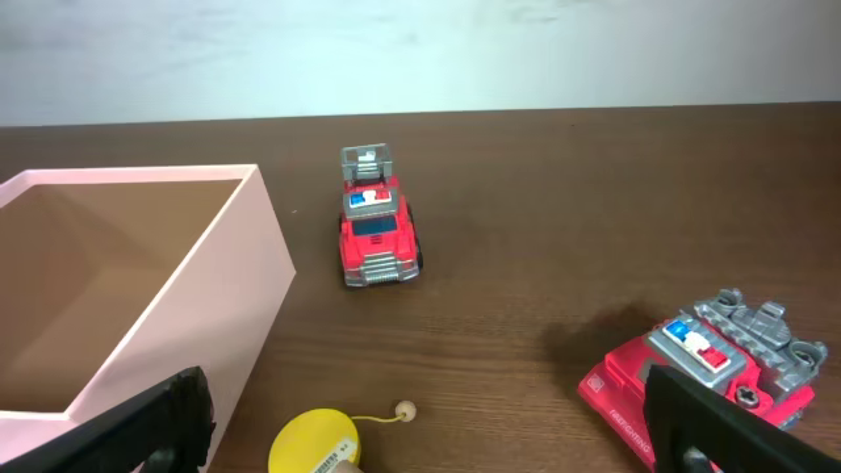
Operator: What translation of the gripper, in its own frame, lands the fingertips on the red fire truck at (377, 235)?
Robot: 3.0 centimetres left, then 6.1 centimetres down, then 21.6 centimetres forward
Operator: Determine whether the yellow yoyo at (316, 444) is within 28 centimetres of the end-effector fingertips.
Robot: yes
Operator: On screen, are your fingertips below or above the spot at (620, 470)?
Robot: above
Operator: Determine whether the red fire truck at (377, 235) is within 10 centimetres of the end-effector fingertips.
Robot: no
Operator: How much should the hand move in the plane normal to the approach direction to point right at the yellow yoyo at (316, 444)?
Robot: 5.6 centimetres left, then 13.1 centimetres down
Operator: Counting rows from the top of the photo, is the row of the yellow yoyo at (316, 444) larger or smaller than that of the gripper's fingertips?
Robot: larger
